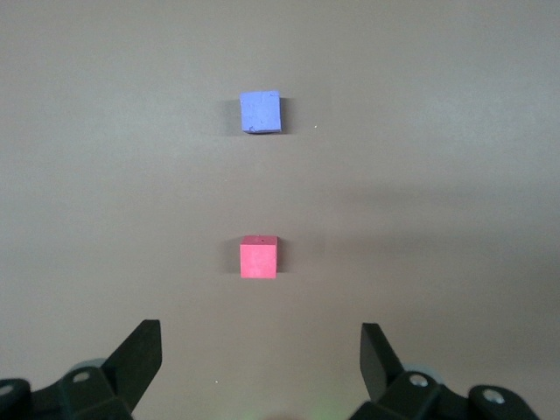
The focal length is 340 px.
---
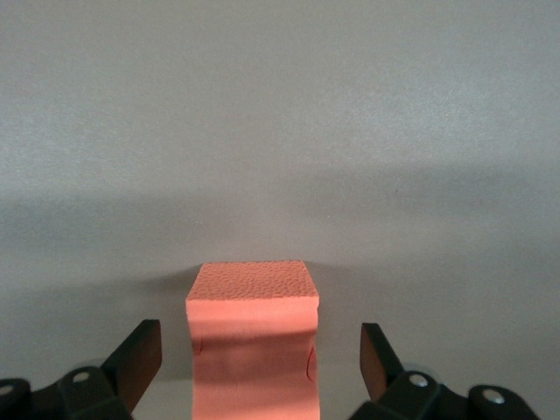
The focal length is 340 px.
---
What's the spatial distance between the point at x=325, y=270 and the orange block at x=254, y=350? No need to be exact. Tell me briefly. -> roughly 7 cm
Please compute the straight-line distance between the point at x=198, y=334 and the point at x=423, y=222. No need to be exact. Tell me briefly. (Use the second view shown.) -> Close to 14 cm.
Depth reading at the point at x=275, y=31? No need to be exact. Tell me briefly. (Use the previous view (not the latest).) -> Estimated at 56 cm.
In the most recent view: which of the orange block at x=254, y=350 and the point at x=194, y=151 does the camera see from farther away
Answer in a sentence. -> The farther one is the point at x=194, y=151.
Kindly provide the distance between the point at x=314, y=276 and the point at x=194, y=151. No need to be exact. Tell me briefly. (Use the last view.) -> ~10 cm
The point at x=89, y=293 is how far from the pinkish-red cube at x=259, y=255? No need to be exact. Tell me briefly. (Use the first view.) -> Close to 35 cm.
